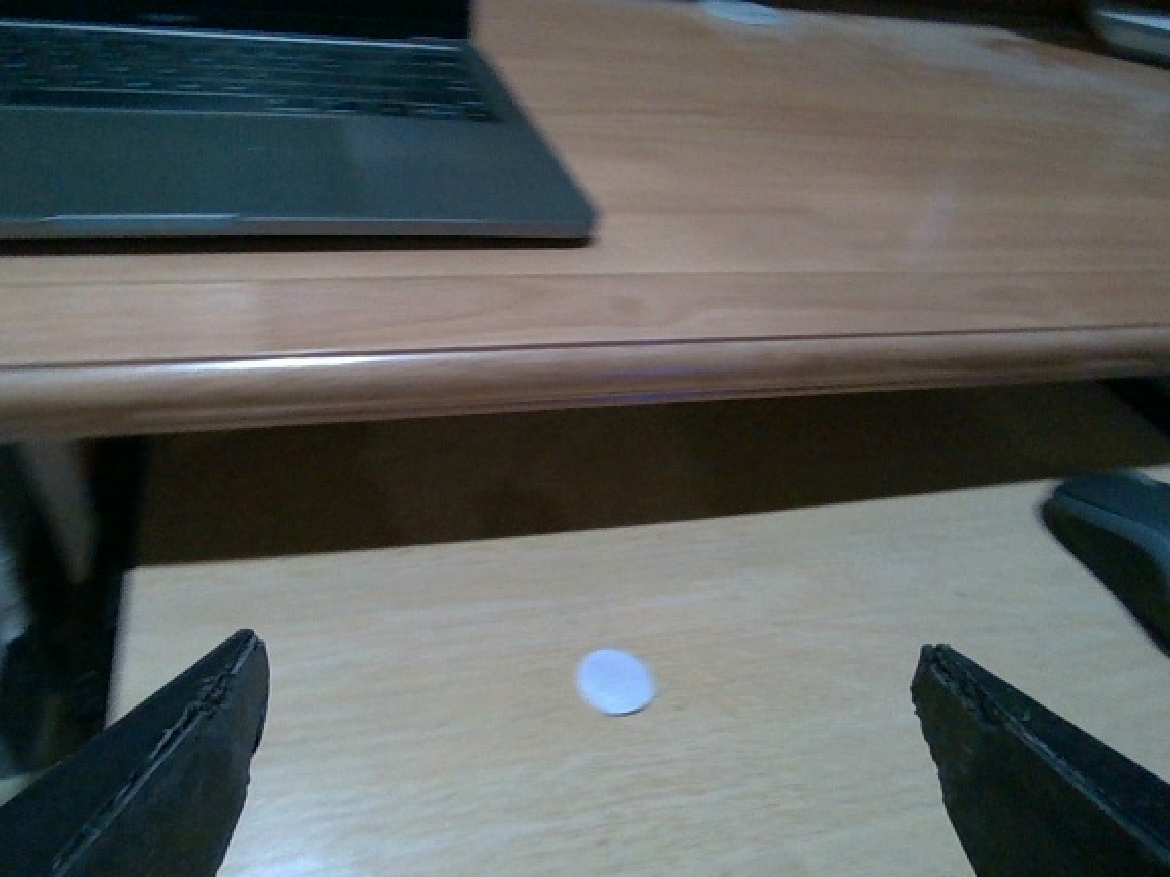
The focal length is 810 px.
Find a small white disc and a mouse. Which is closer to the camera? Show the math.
Small white disc: at (616, 685), depth ≈ 26.5 cm
Mouse: at (1120, 545), depth ≈ 32.6 cm
Compare the depths: 26.5 < 32.6
Answer: small white disc
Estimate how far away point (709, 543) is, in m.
0.32
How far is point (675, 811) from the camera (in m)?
0.23
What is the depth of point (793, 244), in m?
0.34
